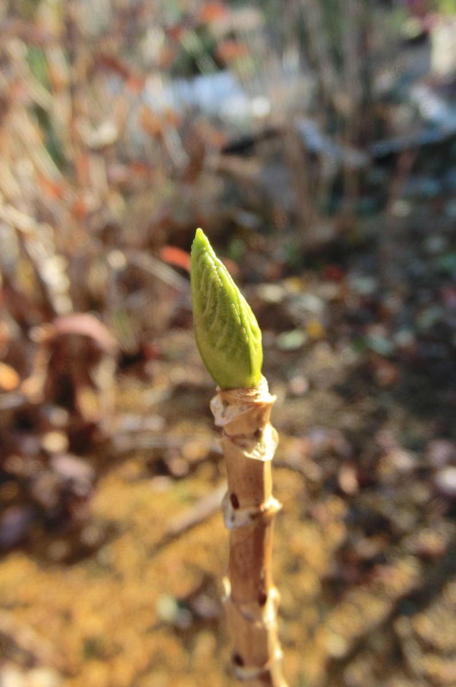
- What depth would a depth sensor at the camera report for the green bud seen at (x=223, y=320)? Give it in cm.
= 13.6
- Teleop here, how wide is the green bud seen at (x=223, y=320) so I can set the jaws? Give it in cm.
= 1.1
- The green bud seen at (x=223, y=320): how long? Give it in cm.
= 2.9
